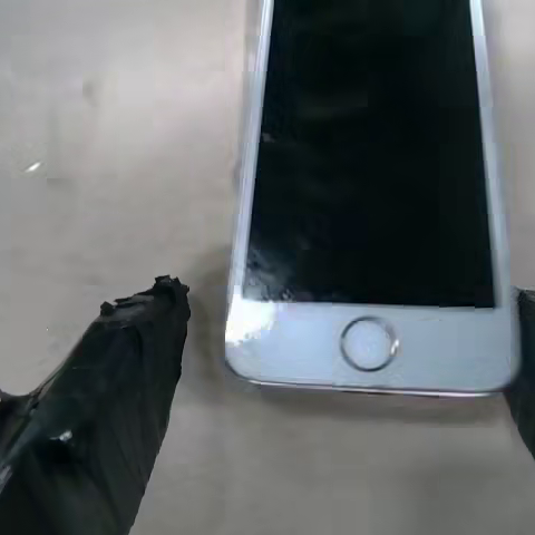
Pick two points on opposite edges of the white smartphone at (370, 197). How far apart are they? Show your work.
Real size ~ 5.4 cm
Edge pixels: (240, 197), (502, 197)
Apparent size = 502 - 240 = 262 px
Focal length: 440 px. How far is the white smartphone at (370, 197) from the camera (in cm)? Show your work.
Depth = focal length * real size / apparent size = 440 * 5.4 / 262 = 9.1 cm
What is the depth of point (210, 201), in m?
0.115
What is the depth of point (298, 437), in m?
0.095
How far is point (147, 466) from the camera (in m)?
0.076
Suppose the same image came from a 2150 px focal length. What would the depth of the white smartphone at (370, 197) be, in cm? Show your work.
Depth = focal length * real size / apparent size = 2150 * 5.4 / 262 = 44.3 cm
